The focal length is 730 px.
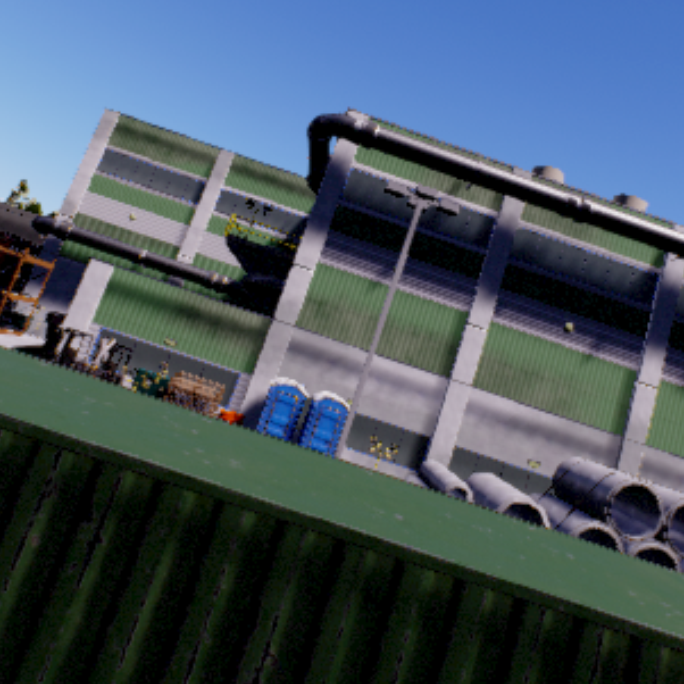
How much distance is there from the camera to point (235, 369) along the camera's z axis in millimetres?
31635

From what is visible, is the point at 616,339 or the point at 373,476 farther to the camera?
the point at 616,339

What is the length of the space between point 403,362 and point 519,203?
350 inches

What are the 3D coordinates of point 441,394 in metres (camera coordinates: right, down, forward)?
(4.37, 2.06, 32.00)

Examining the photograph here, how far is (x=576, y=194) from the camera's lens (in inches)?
1214

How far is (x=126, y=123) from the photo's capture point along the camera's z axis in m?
47.4

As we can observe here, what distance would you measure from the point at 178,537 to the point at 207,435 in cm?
127

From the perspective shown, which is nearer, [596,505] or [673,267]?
[596,505]

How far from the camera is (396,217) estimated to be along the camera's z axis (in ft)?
105

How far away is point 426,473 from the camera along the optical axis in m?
29.9

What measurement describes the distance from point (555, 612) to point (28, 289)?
4834 cm

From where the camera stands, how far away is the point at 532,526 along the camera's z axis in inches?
202

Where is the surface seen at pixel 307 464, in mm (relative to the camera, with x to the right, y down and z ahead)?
(-183, 674, 4456)

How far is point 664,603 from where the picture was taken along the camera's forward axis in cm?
382

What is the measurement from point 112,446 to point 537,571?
6.42 ft

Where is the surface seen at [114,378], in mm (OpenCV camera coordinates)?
(-8583, 1152, 29194)

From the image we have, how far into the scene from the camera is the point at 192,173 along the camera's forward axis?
47.5m

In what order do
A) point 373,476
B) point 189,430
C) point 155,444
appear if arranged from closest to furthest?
point 155,444
point 189,430
point 373,476

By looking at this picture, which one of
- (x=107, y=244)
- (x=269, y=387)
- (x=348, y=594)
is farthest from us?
(x=107, y=244)

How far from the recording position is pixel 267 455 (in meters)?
4.28

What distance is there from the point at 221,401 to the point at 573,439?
15145 mm

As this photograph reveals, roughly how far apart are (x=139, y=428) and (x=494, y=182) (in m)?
28.8
